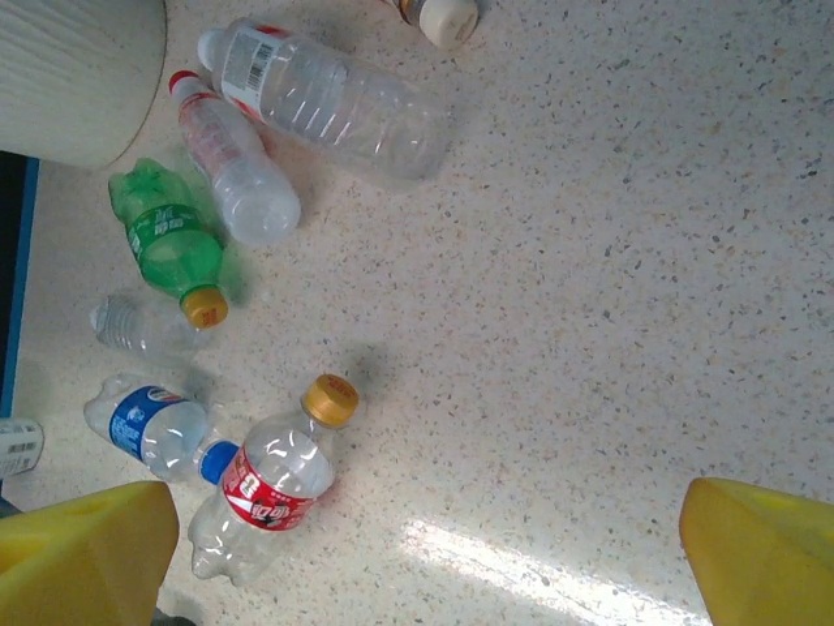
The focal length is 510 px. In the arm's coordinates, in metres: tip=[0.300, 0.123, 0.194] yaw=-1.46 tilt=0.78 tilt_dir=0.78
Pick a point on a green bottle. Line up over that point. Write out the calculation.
Green bottle: pixel (177, 254)
Spot straight below the gripper: (624, 427)
Offset right in the image ≈ -0.300 m
Offset up in the image ≈ 0.119 m
Image right, in the arm's axes = (cos(yaw), sin(yaw)) = (cos(-1.46), sin(-1.46)) = (0.111, -0.994)
Image up, in the arm's axes = (-sin(yaw), cos(yaw)) = (0.994, 0.111)
Move = offset right × image right + offset up × image up = -0.300 × (0.111, -0.994) + 0.119 × (0.994, 0.111) = (0.085, 0.311) m
Target = tip + move = (0.300, 0.123) + (0.085, 0.311) = (0.385, 0.434) m
Length of the move = √(0.085² + 0.311²) = 0.322 m
Lined up before moving (within 0.02 m)? 0.322 ≥ 0.02, so no
